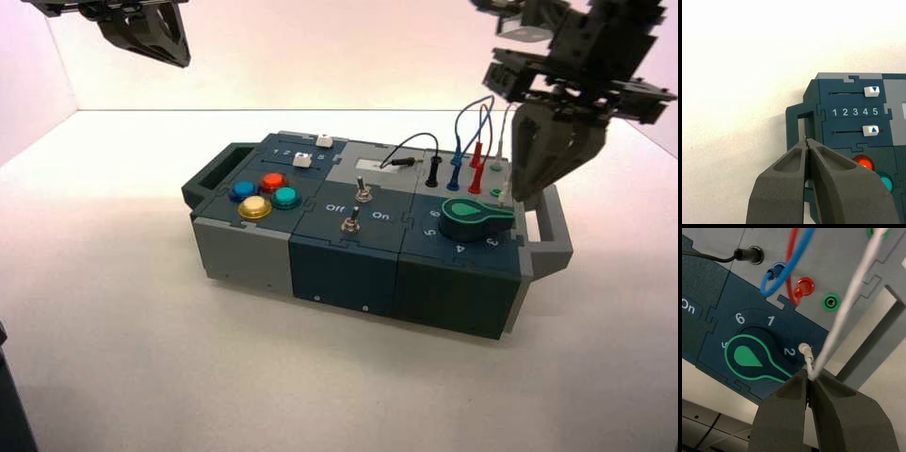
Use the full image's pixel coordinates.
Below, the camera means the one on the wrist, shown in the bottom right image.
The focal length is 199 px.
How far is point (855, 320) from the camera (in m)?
0.154
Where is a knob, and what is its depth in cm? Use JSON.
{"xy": [747, 358], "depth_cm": 16.3}
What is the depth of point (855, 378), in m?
0.172
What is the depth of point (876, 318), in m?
0.233
